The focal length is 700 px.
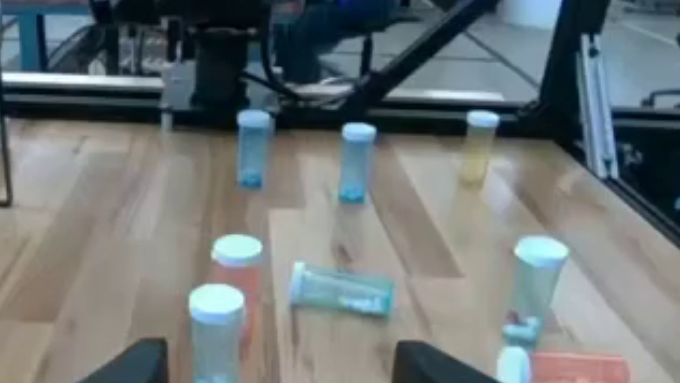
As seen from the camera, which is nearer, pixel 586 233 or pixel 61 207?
pixel 61 207

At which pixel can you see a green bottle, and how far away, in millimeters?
(343,291), 436 millimeters

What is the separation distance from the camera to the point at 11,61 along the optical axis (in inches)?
78.40

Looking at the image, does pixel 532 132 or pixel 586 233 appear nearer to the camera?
pixel 586 233

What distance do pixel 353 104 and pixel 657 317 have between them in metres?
0.38

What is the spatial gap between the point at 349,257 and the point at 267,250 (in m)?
0.06

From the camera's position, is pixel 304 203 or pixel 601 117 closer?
pixel 304 203

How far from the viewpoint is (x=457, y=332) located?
43.3 cm

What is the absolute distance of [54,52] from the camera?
193.9 centimetres

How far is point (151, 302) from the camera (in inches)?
16.59

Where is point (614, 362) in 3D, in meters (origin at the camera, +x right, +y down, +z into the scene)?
(0.146, 0.093, 0.395)

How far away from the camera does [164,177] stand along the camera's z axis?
0.60 m

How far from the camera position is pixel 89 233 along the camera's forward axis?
0.49 metres

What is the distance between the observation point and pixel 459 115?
792 millimetres

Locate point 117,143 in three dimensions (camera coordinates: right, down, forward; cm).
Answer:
(-22.1, -4.8, 67.2)

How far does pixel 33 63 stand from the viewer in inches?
68.11

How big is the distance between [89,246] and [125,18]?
0.770ft

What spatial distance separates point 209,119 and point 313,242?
0.26 metres
